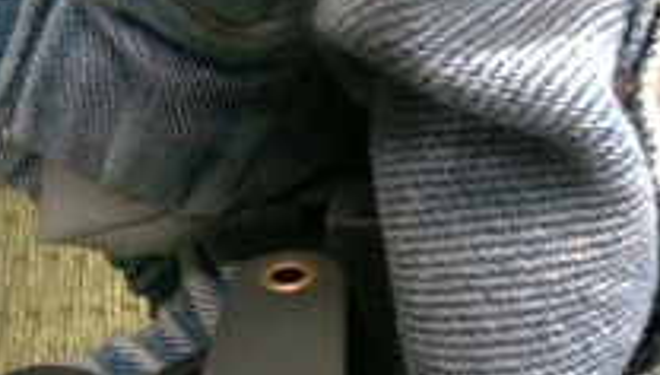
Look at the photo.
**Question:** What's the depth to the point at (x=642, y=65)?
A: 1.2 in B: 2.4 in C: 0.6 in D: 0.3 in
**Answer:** B

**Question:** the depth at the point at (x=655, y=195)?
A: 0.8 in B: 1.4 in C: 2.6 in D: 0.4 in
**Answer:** C

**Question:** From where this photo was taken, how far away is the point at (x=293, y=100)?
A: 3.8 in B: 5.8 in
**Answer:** A

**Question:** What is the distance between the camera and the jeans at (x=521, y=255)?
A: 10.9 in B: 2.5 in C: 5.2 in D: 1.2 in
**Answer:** B

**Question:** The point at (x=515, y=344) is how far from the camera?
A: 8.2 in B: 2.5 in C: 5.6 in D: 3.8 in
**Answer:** B

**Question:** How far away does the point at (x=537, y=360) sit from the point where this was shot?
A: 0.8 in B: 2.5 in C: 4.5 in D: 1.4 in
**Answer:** B

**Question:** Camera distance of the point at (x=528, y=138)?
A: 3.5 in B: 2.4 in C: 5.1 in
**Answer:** B

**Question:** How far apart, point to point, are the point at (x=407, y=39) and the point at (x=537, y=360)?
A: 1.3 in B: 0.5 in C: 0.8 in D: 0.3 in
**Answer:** A

